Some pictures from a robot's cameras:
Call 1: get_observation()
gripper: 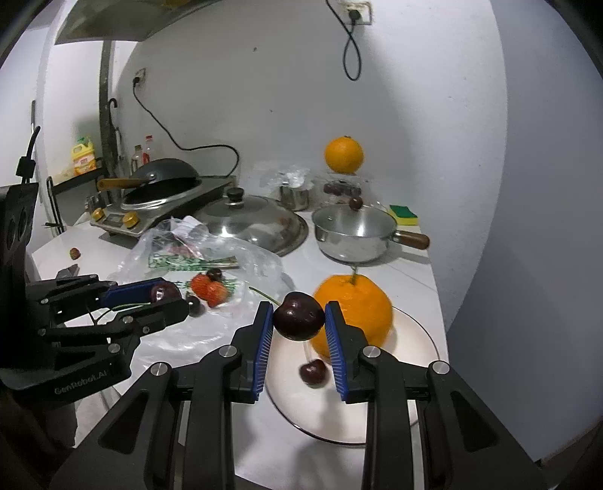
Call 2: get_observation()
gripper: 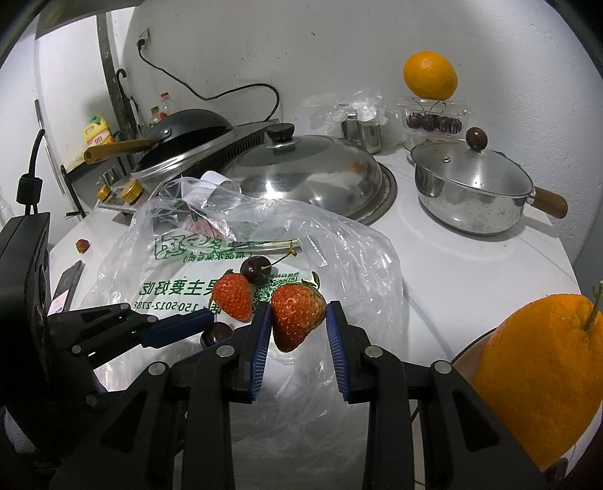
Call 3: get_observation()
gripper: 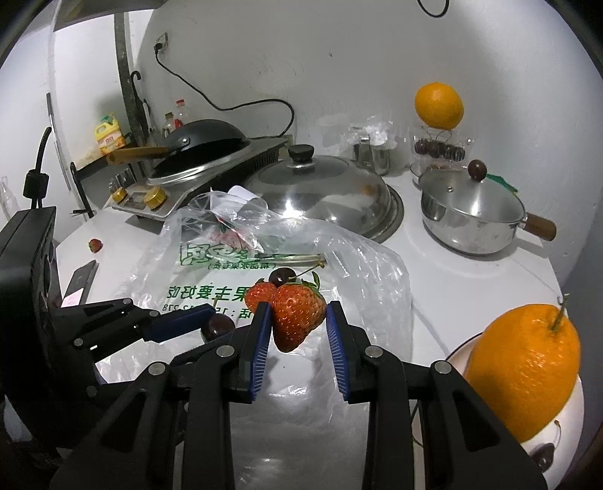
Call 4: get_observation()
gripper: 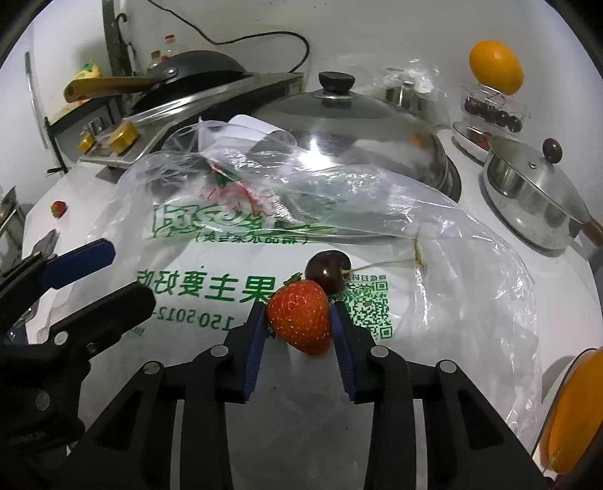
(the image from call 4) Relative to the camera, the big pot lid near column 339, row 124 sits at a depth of 0.203 metres.
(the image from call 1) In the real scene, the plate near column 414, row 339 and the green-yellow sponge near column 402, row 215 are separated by 0.422 metres, point to point.
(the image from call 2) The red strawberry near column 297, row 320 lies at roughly 0.112 metres from the camera.
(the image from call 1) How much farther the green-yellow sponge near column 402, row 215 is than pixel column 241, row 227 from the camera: 0.123 metres.
